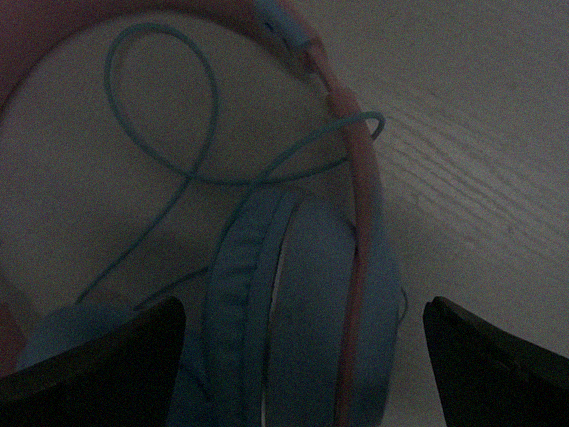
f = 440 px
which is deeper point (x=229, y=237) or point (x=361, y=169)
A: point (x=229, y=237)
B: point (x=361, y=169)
B

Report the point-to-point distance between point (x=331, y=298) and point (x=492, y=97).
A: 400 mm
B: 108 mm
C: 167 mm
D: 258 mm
B

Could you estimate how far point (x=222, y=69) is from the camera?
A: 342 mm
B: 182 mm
B

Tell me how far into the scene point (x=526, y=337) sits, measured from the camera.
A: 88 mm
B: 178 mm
B

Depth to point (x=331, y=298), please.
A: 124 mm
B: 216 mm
A

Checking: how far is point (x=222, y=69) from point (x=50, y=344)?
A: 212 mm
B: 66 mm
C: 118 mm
C

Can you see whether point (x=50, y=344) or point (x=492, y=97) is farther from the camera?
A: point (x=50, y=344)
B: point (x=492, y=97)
B

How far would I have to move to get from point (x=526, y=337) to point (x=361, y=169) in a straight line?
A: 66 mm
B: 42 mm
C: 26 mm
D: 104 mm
D

